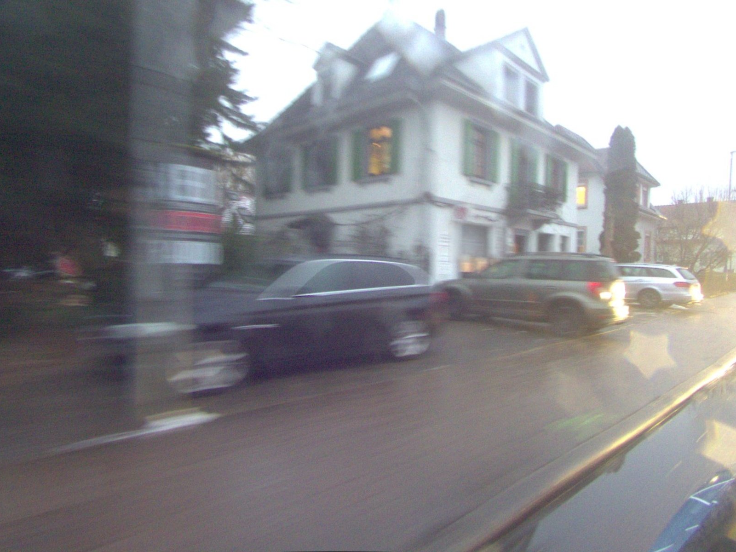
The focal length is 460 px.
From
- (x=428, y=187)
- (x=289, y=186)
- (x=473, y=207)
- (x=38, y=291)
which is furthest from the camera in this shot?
(x=289, y=186)

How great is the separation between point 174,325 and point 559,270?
7794 mm

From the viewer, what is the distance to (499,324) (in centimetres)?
1022

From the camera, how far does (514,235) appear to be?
55.6 ft

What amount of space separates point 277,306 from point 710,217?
3274 cm

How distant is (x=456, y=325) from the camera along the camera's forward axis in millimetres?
9756

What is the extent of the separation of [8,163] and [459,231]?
1177cm

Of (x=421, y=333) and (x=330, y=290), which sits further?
(x=421, y=333)

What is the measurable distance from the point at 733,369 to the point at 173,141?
8550 mm

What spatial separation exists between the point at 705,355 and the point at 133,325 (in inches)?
347

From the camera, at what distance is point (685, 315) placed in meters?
13.9

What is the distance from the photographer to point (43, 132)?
4.86m

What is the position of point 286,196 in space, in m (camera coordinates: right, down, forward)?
(-3.35, -3.17, 18.61)

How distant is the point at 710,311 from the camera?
50.6 feet

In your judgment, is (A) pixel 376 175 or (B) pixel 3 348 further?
(A) pixel 376 175

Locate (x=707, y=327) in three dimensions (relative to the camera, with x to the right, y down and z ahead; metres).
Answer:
(8.25, 1.21, 11.72)

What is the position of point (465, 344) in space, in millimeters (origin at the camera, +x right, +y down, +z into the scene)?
(1624, 1102, 7767)

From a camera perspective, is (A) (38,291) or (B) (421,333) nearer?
(B) (421,333)

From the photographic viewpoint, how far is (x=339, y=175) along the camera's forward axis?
16354 mm

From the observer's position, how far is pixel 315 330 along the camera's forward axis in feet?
17.6

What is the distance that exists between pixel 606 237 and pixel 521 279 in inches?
578

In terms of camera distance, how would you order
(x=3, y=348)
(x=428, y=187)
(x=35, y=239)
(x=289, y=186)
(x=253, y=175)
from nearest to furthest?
(x=3, y=348) < (x=35, y=239) < (x=428, y=187) < (x=289, y=186) < (x=253, y=175)

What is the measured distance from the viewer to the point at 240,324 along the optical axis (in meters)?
4.67
